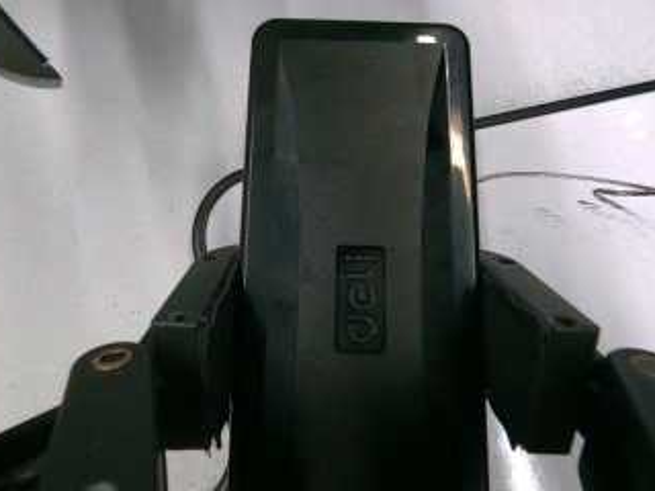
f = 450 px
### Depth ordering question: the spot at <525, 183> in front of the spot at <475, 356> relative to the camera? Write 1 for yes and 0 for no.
0

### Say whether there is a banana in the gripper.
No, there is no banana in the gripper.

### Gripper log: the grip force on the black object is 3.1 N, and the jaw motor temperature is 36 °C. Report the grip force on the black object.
3.1 N

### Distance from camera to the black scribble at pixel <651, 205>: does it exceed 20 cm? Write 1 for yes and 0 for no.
0

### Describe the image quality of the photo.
Slightly soft and grainy.

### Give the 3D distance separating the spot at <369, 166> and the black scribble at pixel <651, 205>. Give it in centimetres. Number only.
9.8

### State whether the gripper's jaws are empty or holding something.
The jaws are holding a black object.

